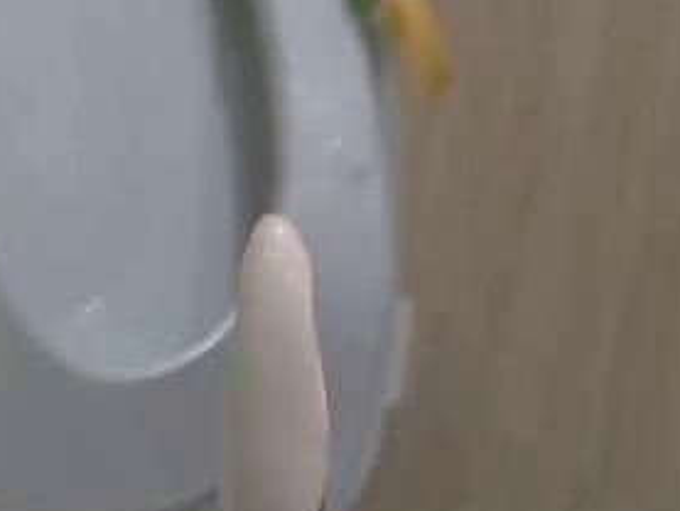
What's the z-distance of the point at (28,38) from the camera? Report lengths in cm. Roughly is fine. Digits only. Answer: 43
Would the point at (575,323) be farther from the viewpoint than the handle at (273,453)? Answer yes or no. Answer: Yes
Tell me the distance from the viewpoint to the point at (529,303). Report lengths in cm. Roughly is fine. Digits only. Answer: 78
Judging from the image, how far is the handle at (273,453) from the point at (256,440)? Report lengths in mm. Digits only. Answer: 4
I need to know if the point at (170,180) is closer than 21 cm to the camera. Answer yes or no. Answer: No
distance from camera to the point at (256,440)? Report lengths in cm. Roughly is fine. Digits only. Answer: 16
